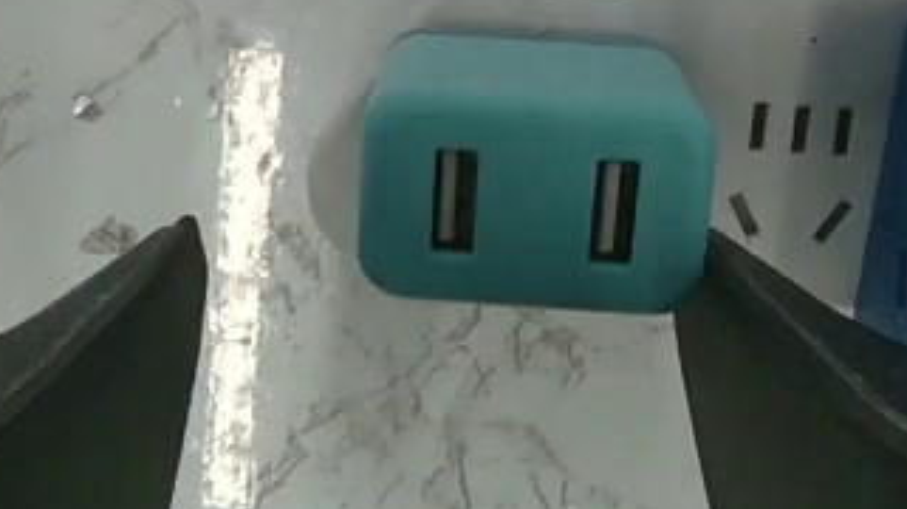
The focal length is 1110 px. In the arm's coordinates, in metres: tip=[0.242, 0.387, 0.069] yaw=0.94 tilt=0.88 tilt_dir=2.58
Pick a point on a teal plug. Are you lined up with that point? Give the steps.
Teal plug: at (532, 168)
Where the gripper would land if lowered straight down: (435, 252)
Gap right in the picture ≈ 0.013 m
Gap up in the picture ≈ 0.011 m
Picture right, in the arm's axes = (cos(yaw), sin(yaw)) = (cos(0.94), sin(0.94)) = (0.590, 0.808)
Picture up, in the arm's axes = (-sin(yaw), cos(yaw)) = (-0.808, 0.590)
Move = gap right * picture right + gap up * picture up = 0.013 * (0.590, 0.808) + 0.011 * (-0.808, 0.590) = (-0.001, 0.017) m
Goal = tip + move = (0.242, 0.387) + (-0.001, 0.017) = (0.241, 0.404) m
Distance to move = sqrt((-0.001)^2 + 0.017^2) = 0.017 m
Lined up (within 0.02 m)? 0.017 < 0.02, so yes
